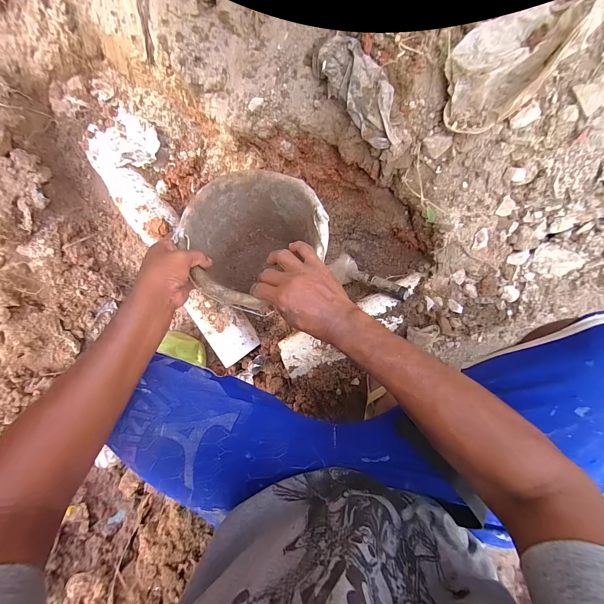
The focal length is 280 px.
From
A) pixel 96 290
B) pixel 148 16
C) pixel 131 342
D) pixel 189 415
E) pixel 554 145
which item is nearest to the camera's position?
pixel 131 342

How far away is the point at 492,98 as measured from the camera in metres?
0.408

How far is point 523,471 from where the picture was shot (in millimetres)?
235

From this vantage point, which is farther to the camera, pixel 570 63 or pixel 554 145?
pixel 554 145

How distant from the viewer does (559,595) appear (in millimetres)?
179

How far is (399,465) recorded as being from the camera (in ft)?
1.226

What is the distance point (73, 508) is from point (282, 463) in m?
0.655

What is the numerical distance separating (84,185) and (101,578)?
86.7 centimetres

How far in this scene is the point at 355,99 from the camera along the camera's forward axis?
0.435 meters

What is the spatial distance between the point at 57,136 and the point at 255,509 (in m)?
0.875

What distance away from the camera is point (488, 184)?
0.499 m

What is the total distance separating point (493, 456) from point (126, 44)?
0.878 meters

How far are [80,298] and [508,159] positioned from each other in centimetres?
93.2

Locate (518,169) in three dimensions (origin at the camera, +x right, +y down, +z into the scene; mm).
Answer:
(359, -219, 472)

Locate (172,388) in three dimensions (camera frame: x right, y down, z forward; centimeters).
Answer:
(-18.2, 12.1, 39.8)

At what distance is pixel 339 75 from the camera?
0.430 m

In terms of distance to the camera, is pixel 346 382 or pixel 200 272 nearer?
pixel 200 272

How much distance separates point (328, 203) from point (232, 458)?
0.582m

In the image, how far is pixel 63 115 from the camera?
65.9 centimetres

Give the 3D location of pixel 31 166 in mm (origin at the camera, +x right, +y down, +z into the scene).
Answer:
(-569, -285, 598)

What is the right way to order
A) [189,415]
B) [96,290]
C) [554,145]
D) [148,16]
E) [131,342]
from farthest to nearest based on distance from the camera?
1. [96,290]
2. [148,16]
3. [554,145]
4. [189,415]
5. [131,342]

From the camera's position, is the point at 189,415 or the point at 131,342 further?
the point at 189,415

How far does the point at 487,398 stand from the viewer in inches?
10.66
